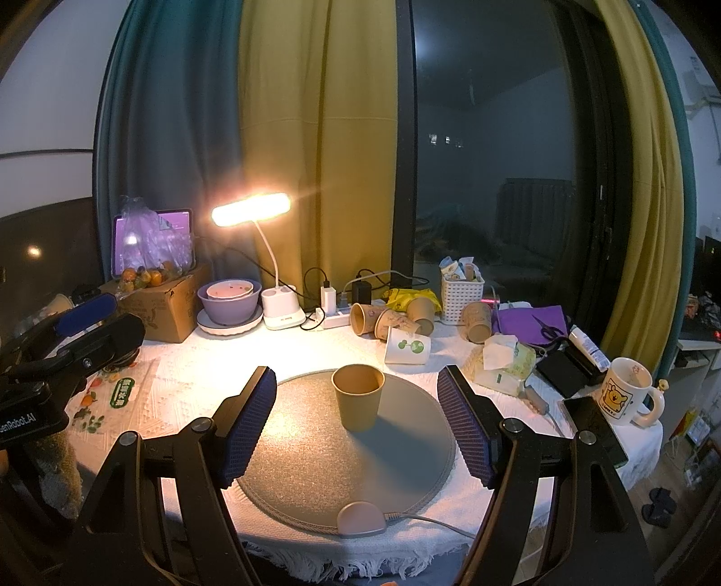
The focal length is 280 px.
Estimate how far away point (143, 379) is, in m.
0.41
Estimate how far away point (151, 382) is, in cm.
40.5
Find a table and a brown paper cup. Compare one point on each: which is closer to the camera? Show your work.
Table: at (189, 374), depth ≈ 45.5 cm
Brown paper cup: at (357, 397), depth ≈ 32.7 cm
Depths: 32.7 < 45.5
Closer: brown paper cup
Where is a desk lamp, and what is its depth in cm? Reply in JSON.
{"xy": [250, 208], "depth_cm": 49.2}
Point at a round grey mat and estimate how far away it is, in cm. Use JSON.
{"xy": [316, 460], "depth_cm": 31.0}
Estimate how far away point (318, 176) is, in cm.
61.8
